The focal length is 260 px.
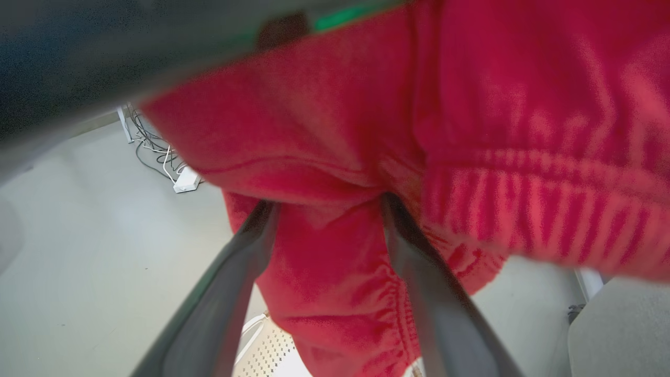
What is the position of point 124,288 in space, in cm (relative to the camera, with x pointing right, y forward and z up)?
(-60.5, 72.5, -29.8)

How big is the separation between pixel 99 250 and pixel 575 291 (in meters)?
1.443

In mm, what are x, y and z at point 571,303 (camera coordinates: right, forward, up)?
(564, 571, -275)

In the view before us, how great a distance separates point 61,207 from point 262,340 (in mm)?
1326

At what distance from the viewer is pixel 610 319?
1.032 feet

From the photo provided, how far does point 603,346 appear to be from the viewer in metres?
0.308

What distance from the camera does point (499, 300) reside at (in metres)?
0.601

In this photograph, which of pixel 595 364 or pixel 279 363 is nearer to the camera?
pixel 595 364

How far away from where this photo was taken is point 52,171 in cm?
147.3

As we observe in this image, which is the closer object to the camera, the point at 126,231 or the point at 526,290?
the point at 526,290

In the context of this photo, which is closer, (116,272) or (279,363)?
(279,363)

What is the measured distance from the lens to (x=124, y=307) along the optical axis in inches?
26.50

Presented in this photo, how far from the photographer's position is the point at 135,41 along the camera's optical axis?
50 millimetres

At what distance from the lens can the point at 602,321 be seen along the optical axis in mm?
328

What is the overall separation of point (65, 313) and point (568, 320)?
1277 millimetres

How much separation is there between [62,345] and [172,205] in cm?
56.6

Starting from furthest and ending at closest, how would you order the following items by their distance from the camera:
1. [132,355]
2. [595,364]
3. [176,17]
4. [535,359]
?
[132,355]
[535,359]
[595,364]
[176,17]

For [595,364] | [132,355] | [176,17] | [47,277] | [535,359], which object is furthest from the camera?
[47,277]

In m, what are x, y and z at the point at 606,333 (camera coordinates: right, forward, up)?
(0.365, 0.312, -0.195)

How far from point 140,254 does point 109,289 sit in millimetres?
137

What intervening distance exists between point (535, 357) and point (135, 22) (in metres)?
0.739

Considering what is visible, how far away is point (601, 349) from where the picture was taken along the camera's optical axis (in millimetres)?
311

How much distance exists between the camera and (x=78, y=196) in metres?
1.201
